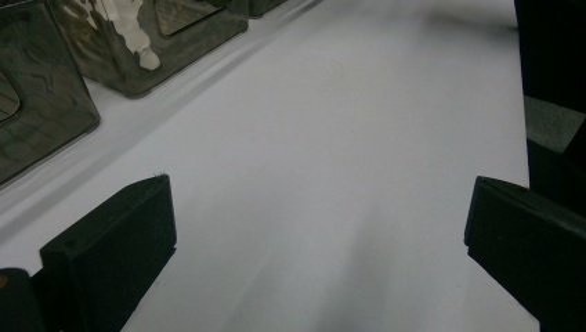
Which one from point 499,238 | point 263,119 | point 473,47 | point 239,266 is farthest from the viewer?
point 473,47

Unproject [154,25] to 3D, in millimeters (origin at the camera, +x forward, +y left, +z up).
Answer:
(199, 93, 94)

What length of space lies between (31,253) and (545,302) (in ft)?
0.62

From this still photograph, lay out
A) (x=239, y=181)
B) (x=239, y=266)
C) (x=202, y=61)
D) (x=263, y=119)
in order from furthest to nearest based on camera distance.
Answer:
(x=202, y=61) → (x=263, y=119) → (x=239, y=181) → (x=239, y=266)

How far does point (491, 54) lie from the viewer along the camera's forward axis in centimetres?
31.8

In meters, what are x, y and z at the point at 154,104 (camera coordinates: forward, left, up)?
(0.213, 0.099, 0.044)

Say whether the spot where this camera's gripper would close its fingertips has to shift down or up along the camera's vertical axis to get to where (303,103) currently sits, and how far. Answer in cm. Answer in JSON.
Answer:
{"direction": "up", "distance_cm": 5.6}

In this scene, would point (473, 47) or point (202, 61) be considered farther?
point (473, 47)

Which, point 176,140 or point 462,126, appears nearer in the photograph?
point 176,140

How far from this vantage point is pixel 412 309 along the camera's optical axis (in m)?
0.14

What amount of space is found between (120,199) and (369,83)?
0.758ft

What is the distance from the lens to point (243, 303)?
13.2cm

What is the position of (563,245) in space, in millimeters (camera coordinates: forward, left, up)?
(60, -55, -16)

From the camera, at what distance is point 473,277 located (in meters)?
0.15

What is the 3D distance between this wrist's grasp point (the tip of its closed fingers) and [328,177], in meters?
0.07

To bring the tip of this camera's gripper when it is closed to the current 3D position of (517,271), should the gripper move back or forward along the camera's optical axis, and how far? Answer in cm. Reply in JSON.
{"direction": "back", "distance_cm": 4.4}

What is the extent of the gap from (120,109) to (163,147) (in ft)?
0.16

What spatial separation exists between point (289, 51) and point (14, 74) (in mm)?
201

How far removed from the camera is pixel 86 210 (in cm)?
15.4

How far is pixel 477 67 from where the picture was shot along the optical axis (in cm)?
29.7

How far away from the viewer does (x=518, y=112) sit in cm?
25.2

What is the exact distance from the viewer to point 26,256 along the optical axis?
136mm

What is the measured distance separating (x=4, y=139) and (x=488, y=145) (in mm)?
296

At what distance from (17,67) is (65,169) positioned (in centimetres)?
5.6

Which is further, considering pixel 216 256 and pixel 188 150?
pixel 188 150

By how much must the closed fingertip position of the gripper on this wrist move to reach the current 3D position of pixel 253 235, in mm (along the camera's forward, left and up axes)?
(41, 30, -28)

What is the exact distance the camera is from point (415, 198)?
0.18 m
